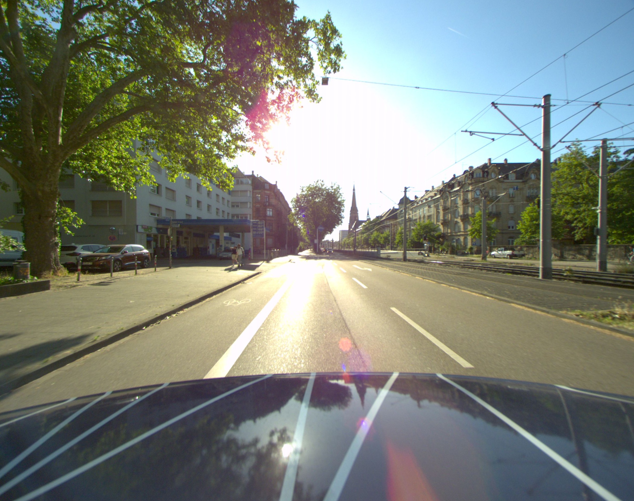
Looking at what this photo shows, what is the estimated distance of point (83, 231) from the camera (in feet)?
85.4

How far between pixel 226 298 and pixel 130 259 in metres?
10.8

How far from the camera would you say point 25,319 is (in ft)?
17.4

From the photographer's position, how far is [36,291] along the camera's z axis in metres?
7.45

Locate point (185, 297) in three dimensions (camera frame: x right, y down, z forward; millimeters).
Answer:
(-4335, 1552, 7965)

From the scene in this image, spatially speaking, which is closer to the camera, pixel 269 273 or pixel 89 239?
pixel 269 273

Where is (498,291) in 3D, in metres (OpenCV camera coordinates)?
(5.77, 1.31, 7.85)

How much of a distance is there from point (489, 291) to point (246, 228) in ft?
119

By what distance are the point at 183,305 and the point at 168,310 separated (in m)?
0.61

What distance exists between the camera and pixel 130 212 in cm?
2607

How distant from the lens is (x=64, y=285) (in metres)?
9.16

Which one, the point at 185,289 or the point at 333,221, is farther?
the point at 333,221

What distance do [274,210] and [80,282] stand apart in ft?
181

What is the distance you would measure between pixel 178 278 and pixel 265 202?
4866cm

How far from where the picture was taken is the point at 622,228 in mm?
23867

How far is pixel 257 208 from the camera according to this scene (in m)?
59.2

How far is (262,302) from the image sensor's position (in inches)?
302

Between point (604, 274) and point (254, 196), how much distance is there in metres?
56.5

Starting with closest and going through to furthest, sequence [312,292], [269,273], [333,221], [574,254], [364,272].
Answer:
[312,292], [364,272], [269,273], [574,254], [333,221]

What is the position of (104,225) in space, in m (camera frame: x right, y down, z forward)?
(-22.82, -2.72, 25.91)

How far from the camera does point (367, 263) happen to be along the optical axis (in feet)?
71.4

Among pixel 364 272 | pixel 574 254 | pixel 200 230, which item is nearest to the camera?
pixel 364 272
